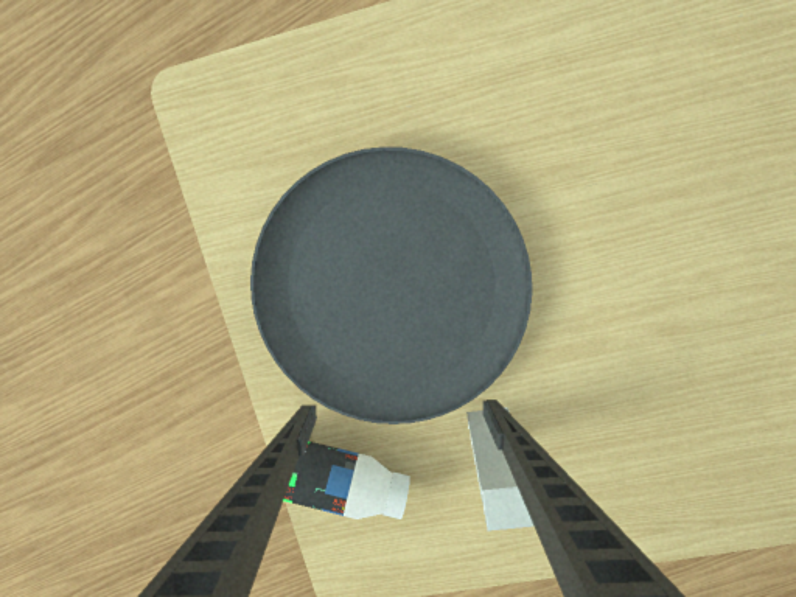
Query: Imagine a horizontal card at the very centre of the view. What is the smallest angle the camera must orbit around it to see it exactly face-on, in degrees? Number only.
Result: 13
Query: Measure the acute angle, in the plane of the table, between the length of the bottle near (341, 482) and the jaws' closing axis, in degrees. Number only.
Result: 15
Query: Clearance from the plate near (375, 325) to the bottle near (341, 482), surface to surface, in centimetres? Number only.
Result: 3
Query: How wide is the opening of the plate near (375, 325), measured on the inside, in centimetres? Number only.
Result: 19
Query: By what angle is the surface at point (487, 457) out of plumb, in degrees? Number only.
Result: 0
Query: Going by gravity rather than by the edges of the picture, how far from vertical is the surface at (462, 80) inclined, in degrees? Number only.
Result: 90
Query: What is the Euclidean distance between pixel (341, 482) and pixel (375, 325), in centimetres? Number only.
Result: 11
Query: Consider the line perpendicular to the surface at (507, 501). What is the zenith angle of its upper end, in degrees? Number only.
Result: 0
